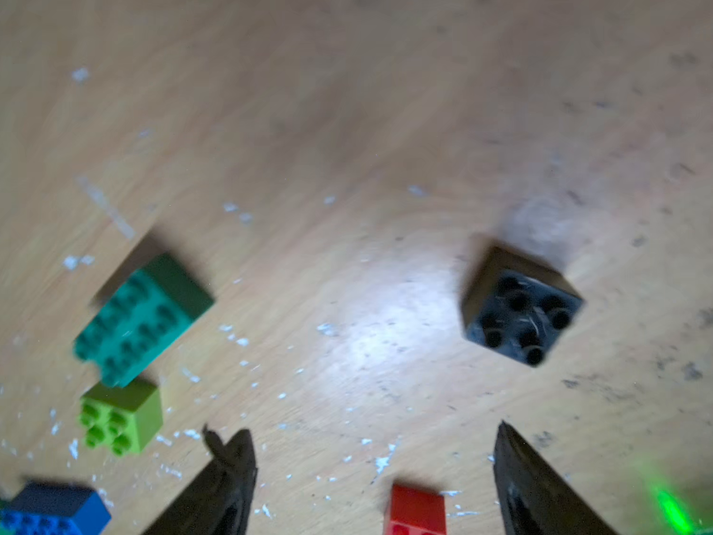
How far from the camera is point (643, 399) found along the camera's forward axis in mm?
138

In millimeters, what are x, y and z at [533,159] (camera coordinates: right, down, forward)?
(63, -36, 110)

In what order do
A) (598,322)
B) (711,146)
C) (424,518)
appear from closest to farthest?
(711,146) < (598,322) < (424,518)

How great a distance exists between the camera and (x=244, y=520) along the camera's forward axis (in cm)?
9.0

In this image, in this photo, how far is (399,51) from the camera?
0.105 metres

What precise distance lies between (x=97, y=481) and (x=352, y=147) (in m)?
0.292

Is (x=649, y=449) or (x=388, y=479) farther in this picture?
(x=388, y=479)

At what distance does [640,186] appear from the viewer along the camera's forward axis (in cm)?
10.7

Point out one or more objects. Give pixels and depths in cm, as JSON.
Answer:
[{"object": "black brick", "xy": [522, 310], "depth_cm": 11.3}]

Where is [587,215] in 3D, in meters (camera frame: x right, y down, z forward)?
(0.085, -0.018, 0.114)

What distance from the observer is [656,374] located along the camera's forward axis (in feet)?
0.435

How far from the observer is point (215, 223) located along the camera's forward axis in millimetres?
141

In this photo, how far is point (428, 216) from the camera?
0.409 feet

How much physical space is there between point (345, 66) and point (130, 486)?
29.2 centimetres

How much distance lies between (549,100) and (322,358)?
136 millimetres

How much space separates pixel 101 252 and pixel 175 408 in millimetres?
94

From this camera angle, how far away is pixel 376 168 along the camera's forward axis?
12.1 cm

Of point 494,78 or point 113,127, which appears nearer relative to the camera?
point 494,78
